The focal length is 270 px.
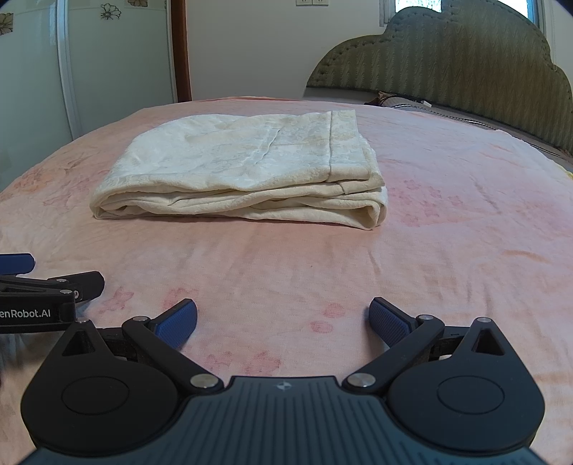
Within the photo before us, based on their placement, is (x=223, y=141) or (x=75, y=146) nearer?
(x=223, y=141)

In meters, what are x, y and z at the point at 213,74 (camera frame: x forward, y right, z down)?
(1.315, -0.420, -0.975)

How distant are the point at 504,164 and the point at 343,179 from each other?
0.400 m

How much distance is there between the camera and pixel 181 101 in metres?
1.406

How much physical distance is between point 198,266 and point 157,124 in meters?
0.452

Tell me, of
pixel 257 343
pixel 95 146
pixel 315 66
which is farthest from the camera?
pixel 315 66

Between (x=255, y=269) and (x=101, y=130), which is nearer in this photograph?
(x=255, y=269)

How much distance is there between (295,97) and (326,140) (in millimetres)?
1247

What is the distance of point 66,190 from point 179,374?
0.364 metres

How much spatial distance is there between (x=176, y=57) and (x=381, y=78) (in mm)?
1166

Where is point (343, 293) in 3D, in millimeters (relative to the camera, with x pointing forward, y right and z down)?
(158, 35, 32)

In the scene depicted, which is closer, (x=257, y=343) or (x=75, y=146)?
(x=257, y=343)

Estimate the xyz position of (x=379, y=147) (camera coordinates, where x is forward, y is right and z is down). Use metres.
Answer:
(0.366, 0.141, -0.140)

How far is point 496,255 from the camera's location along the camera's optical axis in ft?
0.581

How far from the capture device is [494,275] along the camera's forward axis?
6.29 inches

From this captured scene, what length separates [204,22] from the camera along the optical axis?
1.111 metres

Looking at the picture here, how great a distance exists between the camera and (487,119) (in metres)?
1.072

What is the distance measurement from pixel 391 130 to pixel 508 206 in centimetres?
27.6

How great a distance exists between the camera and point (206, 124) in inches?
12.91

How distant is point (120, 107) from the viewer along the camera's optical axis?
95.1 centimetres

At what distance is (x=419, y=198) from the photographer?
0.808ft

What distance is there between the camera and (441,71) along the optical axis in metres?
1.003

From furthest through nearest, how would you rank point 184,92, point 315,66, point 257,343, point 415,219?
point 184,92, point 315,66, point 415,219, point 257,343
